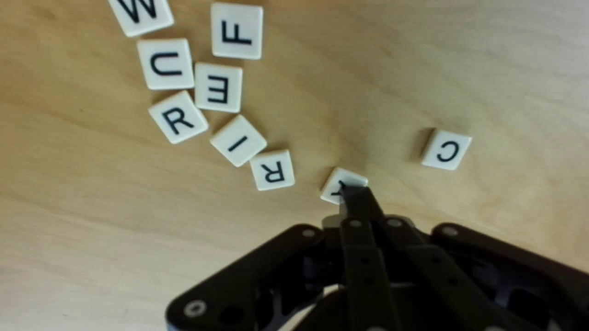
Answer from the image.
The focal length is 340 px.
1. Who's farther from the camera here, the point at (230,183) or the point at (155,270)?
point at (155,270)
2. Okay, the point at (36,186) versus the point at (365,264): which one's closer to the camera?
point at (365,264)
3. What's the camera depth reading for the point at (436,176) (centimeters)?
17.4
4. Range to the point at (203,19) (centimeters)?
12.7
5. What is the Euclidean distance between the point at (155,270) and the point at (436,176) (centimeters)?
16.3
6. Looking at this photo, what's the depth of the point at (511,82) (centimeters)?
15.0
7. What's the distance between the point at (365,264) and the point at (203,19) (centimeters)?
10.5
